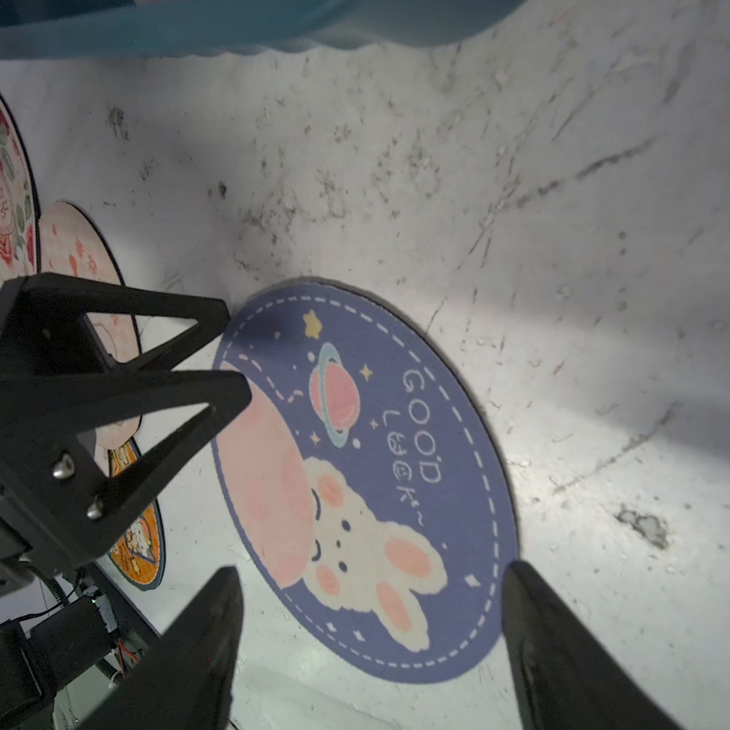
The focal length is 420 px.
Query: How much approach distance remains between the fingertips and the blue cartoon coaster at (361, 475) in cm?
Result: 7.8
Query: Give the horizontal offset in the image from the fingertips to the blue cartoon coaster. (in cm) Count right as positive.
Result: -0.4
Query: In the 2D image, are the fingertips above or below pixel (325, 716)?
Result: above
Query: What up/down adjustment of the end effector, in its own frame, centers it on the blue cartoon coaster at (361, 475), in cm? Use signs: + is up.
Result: -3.9
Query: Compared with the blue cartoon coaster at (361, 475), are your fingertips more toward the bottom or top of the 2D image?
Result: bottom
